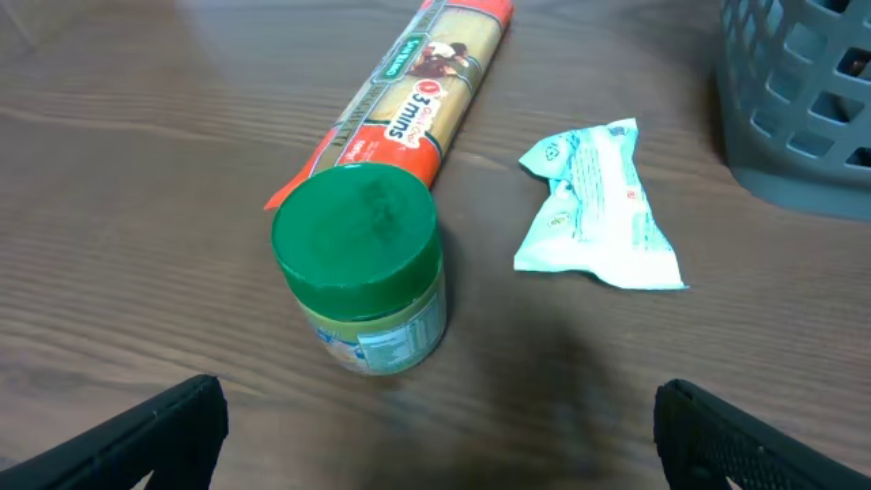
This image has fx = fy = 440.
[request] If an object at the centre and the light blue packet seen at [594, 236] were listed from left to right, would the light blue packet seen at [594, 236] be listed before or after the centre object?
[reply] After
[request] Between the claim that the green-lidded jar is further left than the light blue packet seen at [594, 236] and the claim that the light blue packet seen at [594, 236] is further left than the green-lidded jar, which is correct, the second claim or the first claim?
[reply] The first claim
